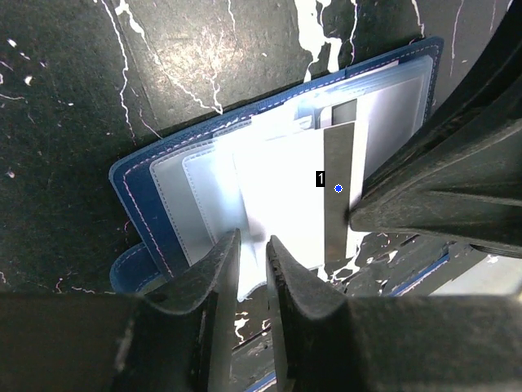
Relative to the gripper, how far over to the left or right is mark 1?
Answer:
Right 0.039 m.
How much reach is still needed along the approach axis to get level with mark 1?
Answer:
0.015 m.
